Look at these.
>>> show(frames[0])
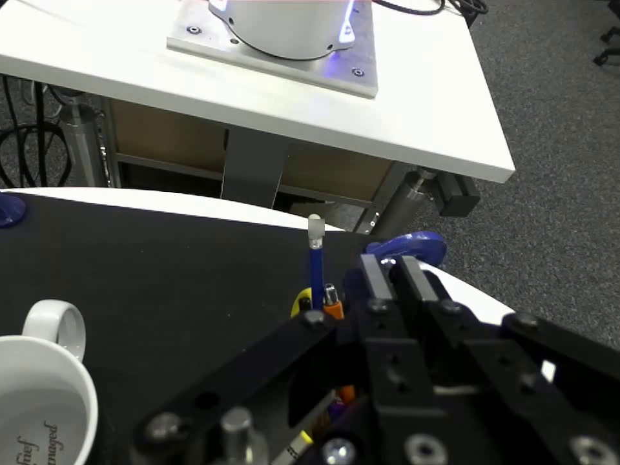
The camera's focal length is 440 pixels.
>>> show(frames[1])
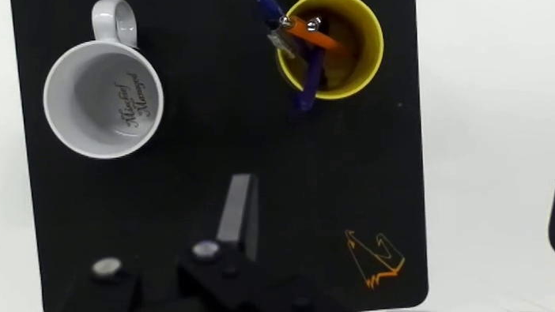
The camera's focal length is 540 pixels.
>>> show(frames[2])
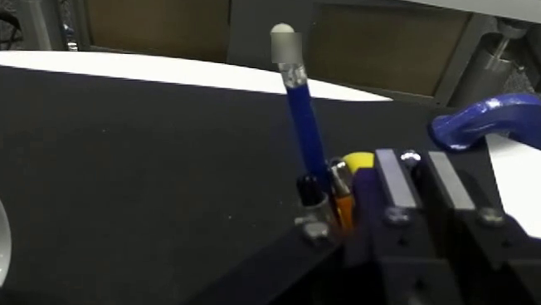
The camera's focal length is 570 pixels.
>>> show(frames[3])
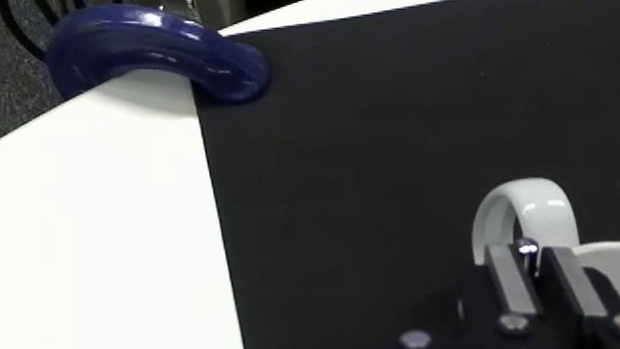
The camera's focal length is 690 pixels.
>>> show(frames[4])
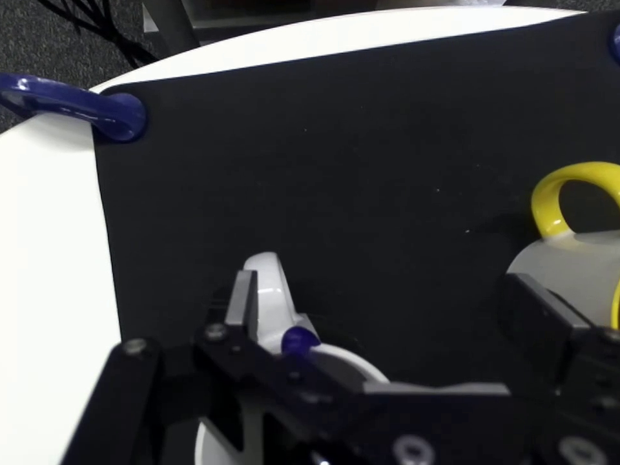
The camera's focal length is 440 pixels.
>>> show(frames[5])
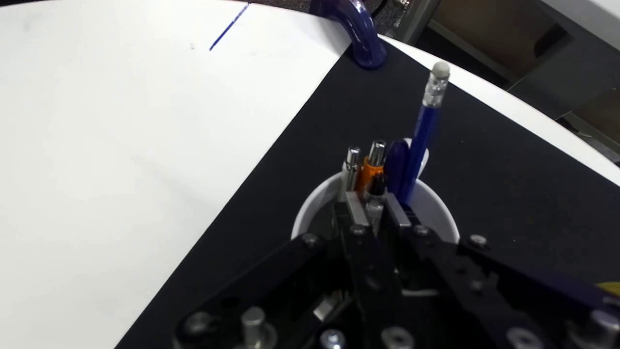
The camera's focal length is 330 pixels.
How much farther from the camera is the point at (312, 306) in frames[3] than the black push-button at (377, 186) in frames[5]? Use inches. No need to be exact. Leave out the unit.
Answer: 5
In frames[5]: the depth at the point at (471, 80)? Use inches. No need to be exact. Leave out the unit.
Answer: 12
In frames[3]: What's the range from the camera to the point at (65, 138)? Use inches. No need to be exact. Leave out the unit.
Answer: 13
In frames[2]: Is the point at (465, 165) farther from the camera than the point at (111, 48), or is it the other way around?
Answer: point at (111, 48)
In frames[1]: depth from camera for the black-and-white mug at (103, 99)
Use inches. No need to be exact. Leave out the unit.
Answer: 19
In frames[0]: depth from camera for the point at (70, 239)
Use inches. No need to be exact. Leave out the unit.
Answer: 14
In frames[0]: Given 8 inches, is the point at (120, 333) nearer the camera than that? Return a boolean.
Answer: false
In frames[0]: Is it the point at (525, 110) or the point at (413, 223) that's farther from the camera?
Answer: point at (525, 110)
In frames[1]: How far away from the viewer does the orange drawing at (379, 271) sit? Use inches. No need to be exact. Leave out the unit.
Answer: 21
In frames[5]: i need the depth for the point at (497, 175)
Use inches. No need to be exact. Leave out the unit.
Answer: 11
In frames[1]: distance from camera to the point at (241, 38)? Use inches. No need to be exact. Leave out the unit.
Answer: 20
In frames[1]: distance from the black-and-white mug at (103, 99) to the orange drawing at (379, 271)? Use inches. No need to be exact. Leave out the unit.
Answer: 12
